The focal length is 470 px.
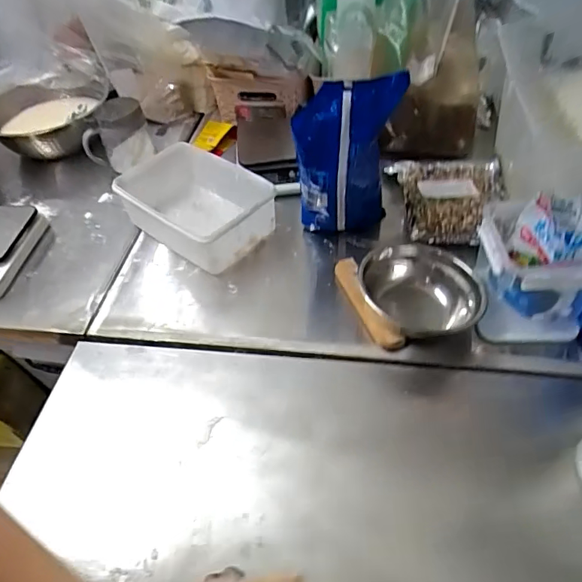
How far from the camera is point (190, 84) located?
3.219 feet

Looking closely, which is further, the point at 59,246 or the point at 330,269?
the point at 59,246

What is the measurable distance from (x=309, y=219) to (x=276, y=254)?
7.1 cm

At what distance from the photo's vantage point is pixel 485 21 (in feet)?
2.858

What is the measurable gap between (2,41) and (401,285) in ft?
3.263

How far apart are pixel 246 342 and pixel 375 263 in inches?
7.41

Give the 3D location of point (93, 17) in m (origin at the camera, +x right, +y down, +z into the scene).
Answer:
(-0.352, -0.488, 0.847)

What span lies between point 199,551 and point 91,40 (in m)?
0.885

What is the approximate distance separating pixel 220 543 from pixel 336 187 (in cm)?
43.3

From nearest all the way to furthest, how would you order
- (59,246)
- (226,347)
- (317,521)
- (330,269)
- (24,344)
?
(317,521)
(226,347)
(330,269)
(59,246)
(24,344)

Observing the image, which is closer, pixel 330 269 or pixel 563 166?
pixel 563 166

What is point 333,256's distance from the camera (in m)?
0.683

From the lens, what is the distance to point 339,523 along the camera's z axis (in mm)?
449

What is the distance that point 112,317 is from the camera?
63.6cm

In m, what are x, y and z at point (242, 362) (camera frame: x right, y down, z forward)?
(-0.060, 0.088, 0.581)

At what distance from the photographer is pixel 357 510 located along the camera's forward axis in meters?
0.454

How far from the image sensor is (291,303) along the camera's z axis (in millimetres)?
647

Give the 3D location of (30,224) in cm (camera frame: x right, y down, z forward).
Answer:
(-41.2, -10.6, 75.1)

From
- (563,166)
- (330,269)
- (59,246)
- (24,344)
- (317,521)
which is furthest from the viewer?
(24,344)

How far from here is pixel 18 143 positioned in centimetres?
87.2

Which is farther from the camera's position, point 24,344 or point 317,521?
point 24,344

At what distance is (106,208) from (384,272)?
19.62 inches

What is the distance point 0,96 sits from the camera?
0.931 meters
